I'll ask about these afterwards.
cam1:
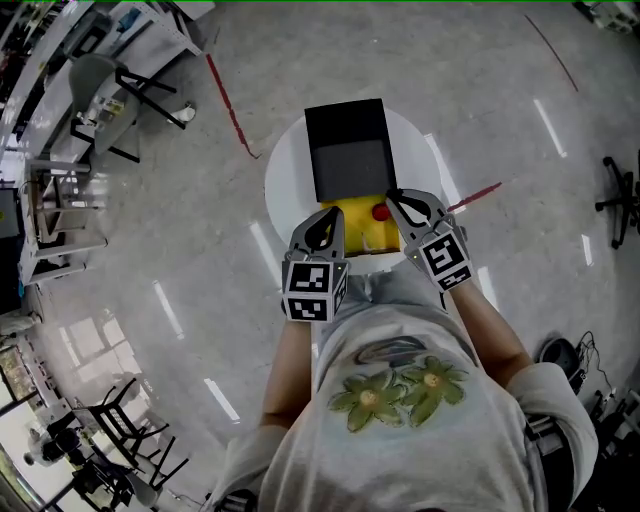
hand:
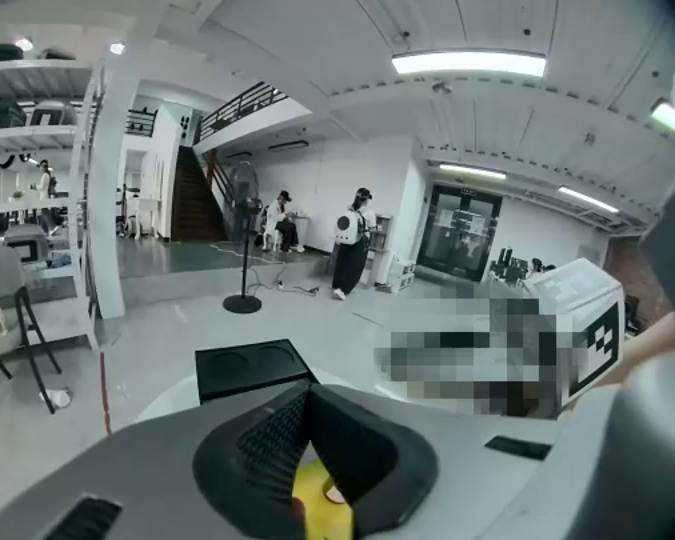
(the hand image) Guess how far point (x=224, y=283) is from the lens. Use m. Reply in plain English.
Point (x=224, y=283) is at a depth of 2.18 m.
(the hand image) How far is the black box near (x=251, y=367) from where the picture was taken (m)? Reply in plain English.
The depth of the black box near (x=251, y=367) is 0.33 m.
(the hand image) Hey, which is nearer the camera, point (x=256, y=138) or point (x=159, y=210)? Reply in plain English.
Comparing point (x=256, y=138) with point (x=159, y=210), the nearer to the camera is point (x=159, y=210).
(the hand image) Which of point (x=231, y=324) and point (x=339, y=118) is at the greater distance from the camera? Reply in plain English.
As for point (x=231, y=324) and point (x=339, y=118), the farther away is point (x=339, y=118).
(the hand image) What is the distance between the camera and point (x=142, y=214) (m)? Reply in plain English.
The range from the camera to point (x=142, y=214) is 2.83 m.
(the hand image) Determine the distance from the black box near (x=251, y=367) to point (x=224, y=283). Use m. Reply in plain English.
The distance from the black box near (x=251, y=367) to point (x=224, y=283) is 2.21 m.
